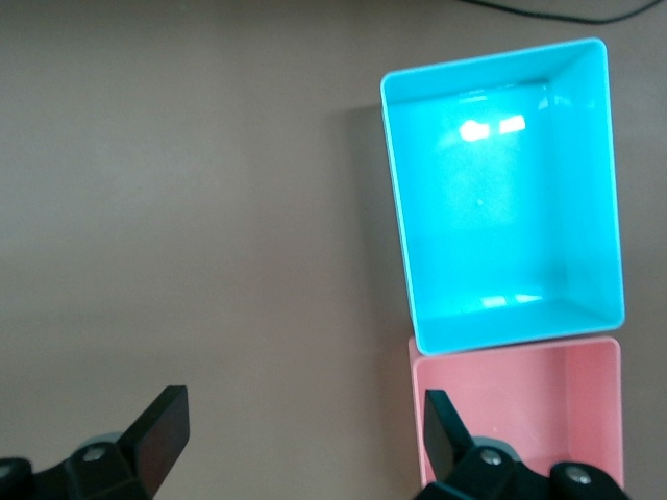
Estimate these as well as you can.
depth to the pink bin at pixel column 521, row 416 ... 57.9 centimetres
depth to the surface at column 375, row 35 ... 52.4 centimetres
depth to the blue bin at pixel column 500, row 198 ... 54.7 centimetres
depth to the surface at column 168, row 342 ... 58.0 centimetres
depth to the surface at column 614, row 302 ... 46.4 centimetres
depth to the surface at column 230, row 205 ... 55.5 centimetres
